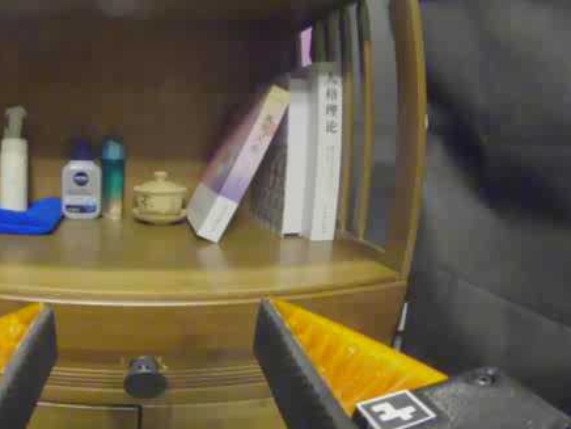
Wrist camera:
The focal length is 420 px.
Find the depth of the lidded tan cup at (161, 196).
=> Approximately 612mm
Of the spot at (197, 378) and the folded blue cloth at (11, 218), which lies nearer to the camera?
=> The spot at (197, 378)
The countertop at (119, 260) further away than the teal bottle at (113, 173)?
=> No
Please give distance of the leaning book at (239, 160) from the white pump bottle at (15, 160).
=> Approximately 350mm
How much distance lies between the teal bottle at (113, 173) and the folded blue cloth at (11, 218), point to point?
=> Approximately 194mm
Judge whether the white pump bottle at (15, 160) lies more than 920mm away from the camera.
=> No
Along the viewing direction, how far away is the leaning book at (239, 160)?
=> Approximately 538mm
